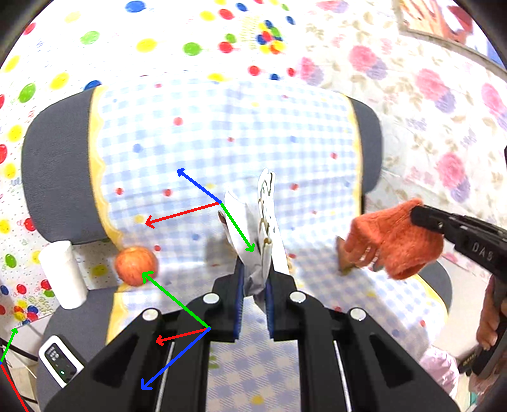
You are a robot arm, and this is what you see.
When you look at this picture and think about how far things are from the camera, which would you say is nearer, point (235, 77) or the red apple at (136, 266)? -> the red apple at (136, 266)
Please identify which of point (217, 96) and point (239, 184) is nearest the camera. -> point (217, 96)
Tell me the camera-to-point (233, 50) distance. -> 42.0 cm
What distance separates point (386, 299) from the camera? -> 26.2 cm
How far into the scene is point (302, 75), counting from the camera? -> 62.5 cm
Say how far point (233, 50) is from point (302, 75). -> 33.7 cm
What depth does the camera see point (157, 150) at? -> 26.7 cm
